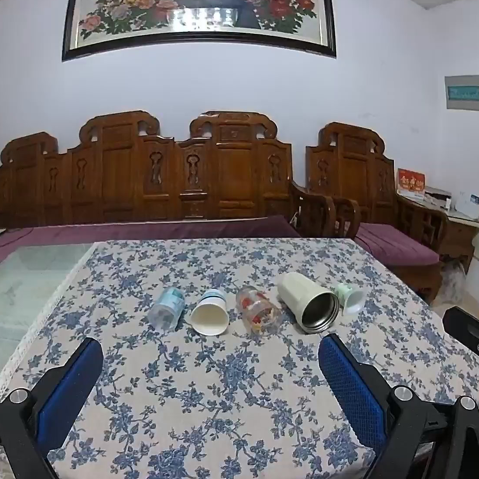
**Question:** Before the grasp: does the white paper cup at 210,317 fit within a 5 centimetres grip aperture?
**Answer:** no

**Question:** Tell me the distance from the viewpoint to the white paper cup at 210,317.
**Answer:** 490 millimetres

